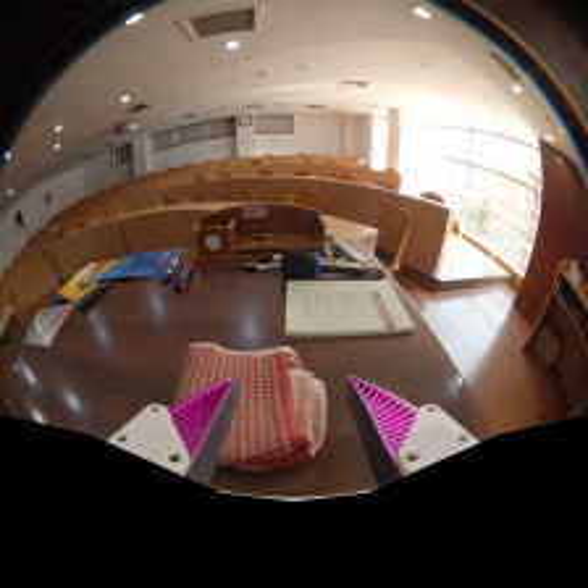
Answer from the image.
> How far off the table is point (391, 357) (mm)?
0 mm
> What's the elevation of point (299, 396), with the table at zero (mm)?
37 mm
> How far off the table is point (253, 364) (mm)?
26 mm
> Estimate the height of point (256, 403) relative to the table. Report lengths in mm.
27 mm
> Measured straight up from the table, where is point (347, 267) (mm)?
28 mm
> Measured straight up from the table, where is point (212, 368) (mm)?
41 mm
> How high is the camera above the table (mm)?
298 mm
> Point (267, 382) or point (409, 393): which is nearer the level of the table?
point (409, 393)
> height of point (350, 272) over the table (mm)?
16 mm
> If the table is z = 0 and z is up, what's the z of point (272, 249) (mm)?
24 mm
